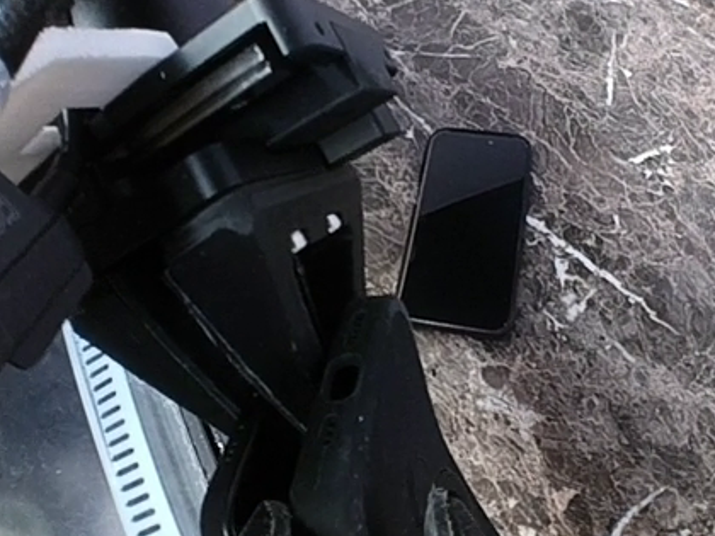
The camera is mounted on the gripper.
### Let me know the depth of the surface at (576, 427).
12.6in.

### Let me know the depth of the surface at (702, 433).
11.9in.

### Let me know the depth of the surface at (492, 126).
16.5in.

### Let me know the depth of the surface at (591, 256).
14.3in.

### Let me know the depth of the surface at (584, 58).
17.1in.

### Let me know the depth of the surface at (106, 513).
13.4in.

